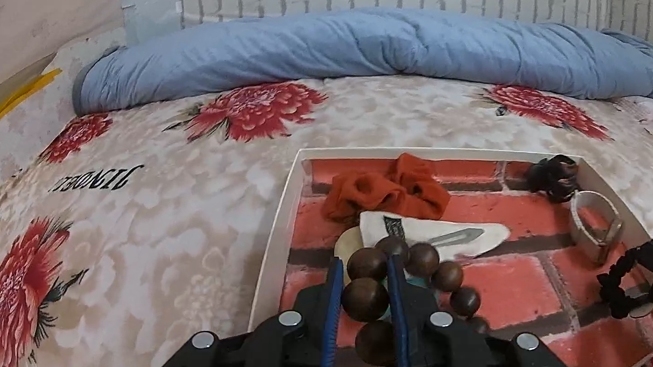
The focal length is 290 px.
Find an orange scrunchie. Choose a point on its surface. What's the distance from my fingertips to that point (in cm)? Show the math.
Where the fingertips would meet: pixel (363, 269), depth ~ 13.1 cm
Orange scrunchie: pixel (401, 190), depth ~ 19.3 cm
Ahead = object depth - fingertip depth = 19.3 - 13.1 = 6.2 cm
Right of the fingertips ~ 2.6 cm
Down from the fingertips ~ -3.8 cm
Total distance = sqrt(ahead**2 + right**2 + down**2) = sqrt(6.2**2 + 2.6**2 + (-3.8)**2) = 7.7 cm
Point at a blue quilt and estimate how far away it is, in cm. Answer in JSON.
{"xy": [219, 56], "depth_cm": 51.5}
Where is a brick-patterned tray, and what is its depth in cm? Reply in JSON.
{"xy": [537, 283], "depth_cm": 17.8}
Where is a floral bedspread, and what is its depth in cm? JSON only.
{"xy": [132, 233], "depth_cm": 21.2}
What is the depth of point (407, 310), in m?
0.082
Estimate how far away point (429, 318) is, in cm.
7.7
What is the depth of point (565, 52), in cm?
54.9
